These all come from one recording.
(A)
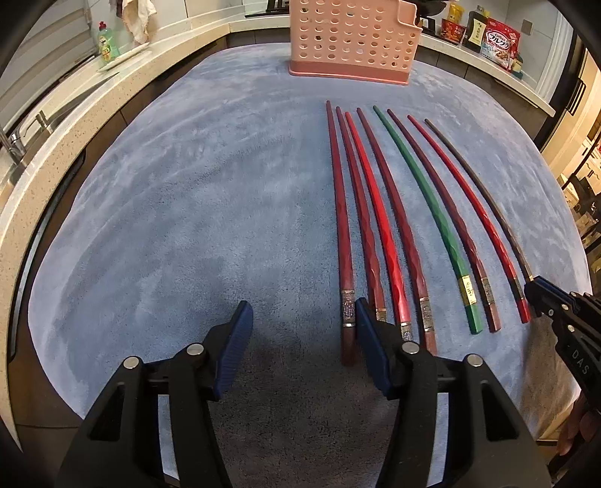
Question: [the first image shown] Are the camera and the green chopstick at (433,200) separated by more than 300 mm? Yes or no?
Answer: no

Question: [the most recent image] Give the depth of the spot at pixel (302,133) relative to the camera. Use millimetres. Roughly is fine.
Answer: 190 mm

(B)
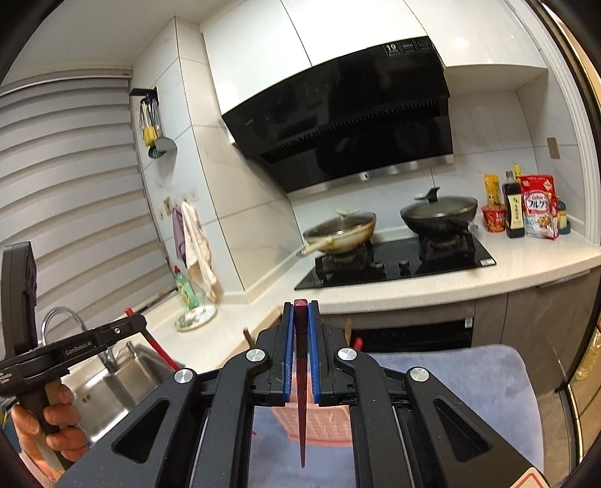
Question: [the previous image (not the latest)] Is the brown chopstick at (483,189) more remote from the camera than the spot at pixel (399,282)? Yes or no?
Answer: yes

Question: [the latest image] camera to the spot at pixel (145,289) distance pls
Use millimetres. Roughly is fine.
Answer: 937 mm

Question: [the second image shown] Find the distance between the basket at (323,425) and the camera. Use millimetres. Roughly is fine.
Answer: 292 mm

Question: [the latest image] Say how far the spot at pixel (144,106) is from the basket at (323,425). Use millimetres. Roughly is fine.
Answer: 1271 mm

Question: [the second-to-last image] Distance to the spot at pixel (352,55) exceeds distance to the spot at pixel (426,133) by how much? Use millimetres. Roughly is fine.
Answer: 33 mm

